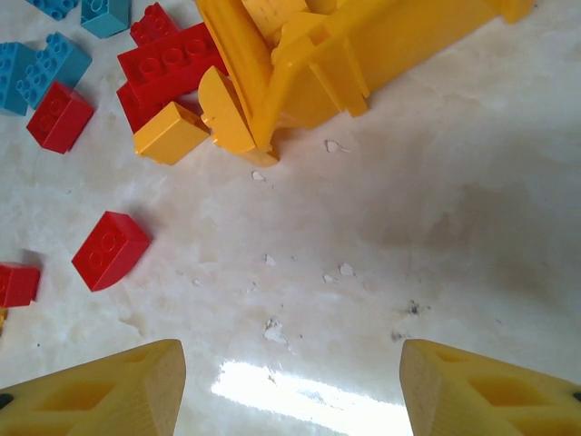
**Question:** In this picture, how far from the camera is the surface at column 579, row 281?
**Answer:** 15.9 cm

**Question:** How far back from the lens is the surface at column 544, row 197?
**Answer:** 16.8 cm

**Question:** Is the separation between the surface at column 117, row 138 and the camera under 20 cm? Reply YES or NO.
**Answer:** NO

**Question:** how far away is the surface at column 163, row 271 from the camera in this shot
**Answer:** 25.0 cm

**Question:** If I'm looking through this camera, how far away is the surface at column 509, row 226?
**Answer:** 17.2 cm

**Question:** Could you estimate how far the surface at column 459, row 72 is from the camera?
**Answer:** 19.0 cm

